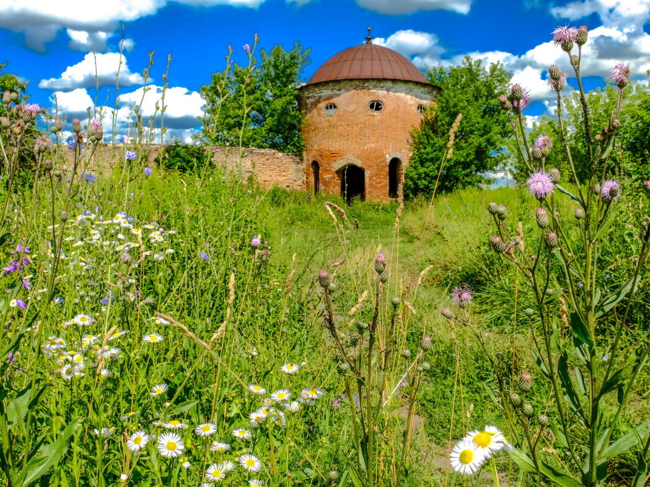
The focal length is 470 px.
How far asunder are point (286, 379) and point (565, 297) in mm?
2855

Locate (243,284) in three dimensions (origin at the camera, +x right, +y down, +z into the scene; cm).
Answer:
(-65, 33, 375)

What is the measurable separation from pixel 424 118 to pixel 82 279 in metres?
18.0

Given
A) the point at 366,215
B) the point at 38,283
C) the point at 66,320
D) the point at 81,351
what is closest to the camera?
the point at 38,283

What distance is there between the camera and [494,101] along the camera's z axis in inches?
815

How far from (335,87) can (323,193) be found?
411cm

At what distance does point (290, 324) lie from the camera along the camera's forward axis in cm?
348

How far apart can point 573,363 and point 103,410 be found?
3143mm

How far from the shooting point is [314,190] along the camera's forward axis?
1931 centimetres

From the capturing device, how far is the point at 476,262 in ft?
19.0

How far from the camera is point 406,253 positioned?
786 cm

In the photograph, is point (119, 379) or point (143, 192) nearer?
point (119, 379)

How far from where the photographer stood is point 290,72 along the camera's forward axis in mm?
20838

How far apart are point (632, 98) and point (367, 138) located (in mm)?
11062

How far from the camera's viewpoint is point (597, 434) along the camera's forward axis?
1342 millimetres

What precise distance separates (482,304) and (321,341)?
7.60 ft

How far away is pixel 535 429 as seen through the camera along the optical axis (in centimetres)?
241

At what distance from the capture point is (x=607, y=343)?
3.75 meters

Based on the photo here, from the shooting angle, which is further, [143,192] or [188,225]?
[143,192]

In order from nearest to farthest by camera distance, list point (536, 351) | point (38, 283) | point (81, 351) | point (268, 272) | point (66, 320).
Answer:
point (38, 283)
point (81, 351)
point (66, 320)
point (536, 351)
point (268, 272)

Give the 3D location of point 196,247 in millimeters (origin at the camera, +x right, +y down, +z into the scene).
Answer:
(-1028, 29, 3718)

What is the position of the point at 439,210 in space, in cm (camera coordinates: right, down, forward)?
(252, -74, 1037)
